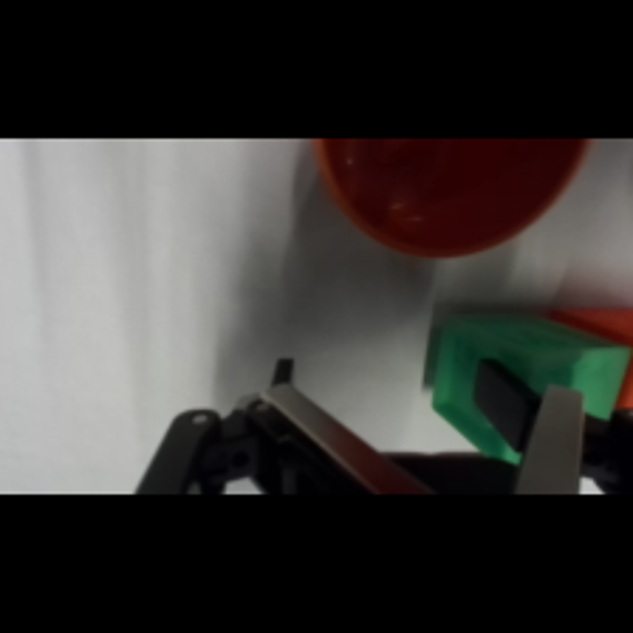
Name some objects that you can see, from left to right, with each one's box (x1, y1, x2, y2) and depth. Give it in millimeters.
- red bowl: [314, 138, 591, 257], 169 mm
- green block: [432, 316, 630, 463], 130 mm
- orange block: [548, 308, 633, 410], 160 mm

